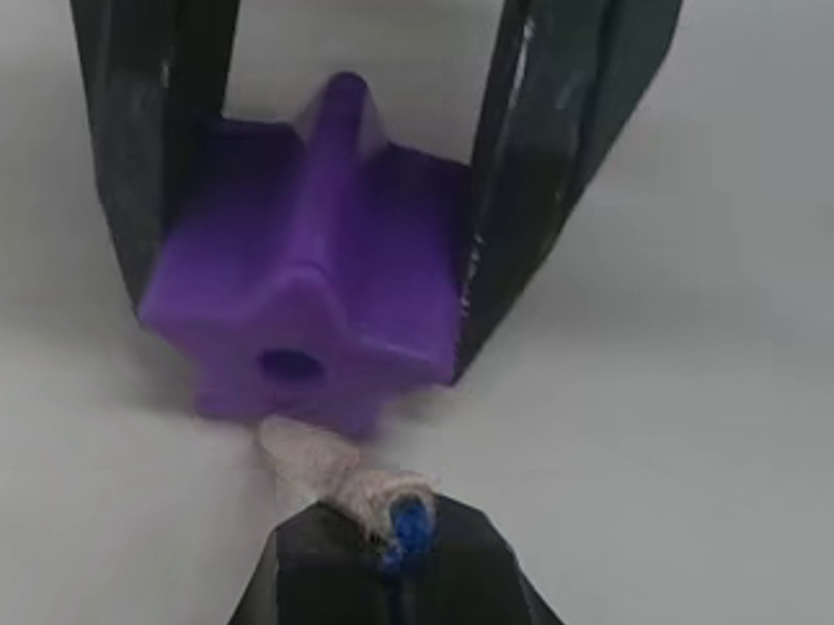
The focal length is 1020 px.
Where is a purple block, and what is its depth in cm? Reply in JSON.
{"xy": [308, 285], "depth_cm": 9.8}
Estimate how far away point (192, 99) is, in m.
0.110
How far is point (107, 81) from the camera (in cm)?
10.3
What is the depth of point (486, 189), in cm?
10.2
